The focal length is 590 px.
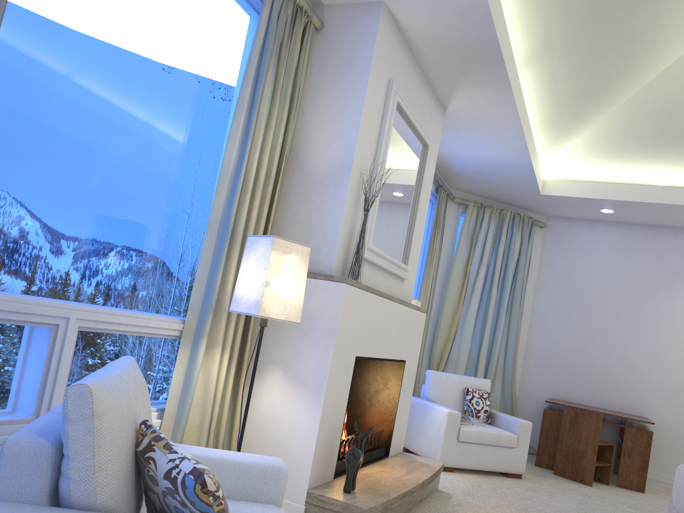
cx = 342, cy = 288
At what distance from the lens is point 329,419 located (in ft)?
8.98

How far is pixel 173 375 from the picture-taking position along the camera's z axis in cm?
242

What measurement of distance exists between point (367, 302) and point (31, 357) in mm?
1577

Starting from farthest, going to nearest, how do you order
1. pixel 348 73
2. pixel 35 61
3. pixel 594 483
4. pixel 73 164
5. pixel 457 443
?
1. pixel 594 483
2. pixel 457 443
3. pixel 348 73
4. pixel 73 164
5. pixel 35 61

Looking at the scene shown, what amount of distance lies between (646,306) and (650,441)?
1.45 metres

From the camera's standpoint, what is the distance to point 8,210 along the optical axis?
175 centimetres

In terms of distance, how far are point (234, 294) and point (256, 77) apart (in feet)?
3.16

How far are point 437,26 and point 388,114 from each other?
50 centimetres

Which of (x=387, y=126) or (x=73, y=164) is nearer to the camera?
(x=73, y=164)

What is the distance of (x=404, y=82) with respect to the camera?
329cm

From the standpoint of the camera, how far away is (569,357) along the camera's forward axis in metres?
6.10

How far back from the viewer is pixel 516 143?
14.5ft

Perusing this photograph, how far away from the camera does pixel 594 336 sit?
6038 millimetres

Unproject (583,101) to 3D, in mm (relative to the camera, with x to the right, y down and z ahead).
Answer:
(1886, -1456, 4621)

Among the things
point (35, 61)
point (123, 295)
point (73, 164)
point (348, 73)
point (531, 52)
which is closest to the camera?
point (35, 61)

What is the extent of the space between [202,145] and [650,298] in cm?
503

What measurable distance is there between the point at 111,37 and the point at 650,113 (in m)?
4.43

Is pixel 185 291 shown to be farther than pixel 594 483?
No

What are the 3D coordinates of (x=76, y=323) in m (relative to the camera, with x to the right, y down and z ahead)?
(-0.88, 0.12, 1.96)

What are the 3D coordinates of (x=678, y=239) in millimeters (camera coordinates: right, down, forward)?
(3334, -484, 5863)

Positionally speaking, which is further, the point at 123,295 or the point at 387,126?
the point at 387,126

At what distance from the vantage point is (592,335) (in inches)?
238

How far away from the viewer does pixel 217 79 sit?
254 centimetres
